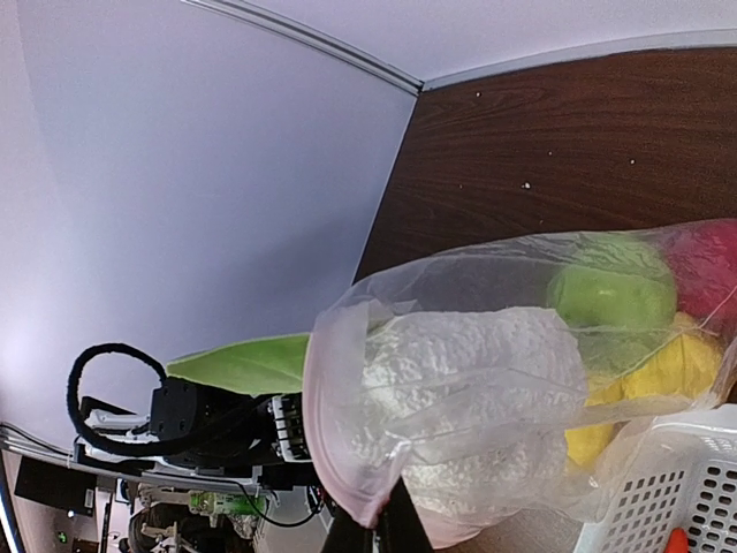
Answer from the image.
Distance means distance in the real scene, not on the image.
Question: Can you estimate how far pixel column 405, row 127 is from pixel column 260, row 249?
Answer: 40.2 centimeters.

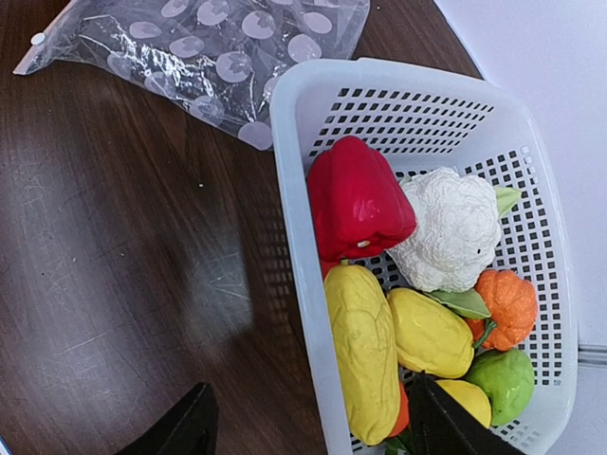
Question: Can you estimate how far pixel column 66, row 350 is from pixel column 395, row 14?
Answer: 52.0 centimeters.

